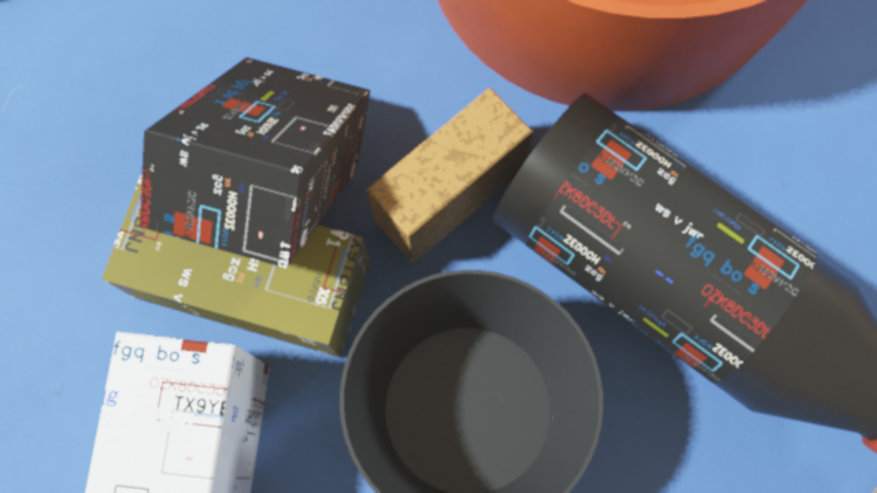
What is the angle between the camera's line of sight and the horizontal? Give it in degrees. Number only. 76
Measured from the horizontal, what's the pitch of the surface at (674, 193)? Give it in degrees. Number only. 16
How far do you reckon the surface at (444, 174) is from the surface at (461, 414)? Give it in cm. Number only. 8.9
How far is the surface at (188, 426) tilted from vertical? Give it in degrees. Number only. 90
